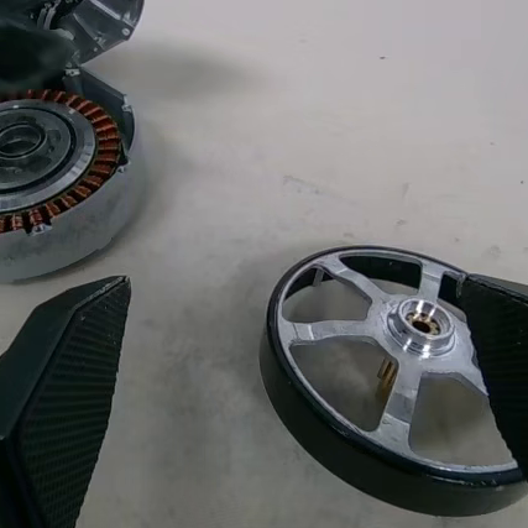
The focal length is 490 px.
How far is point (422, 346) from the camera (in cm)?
12.7
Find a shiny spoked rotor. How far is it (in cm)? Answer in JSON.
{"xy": [421, 333], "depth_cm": 12.7}
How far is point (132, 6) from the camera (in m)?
0.176
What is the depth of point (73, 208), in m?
0.151
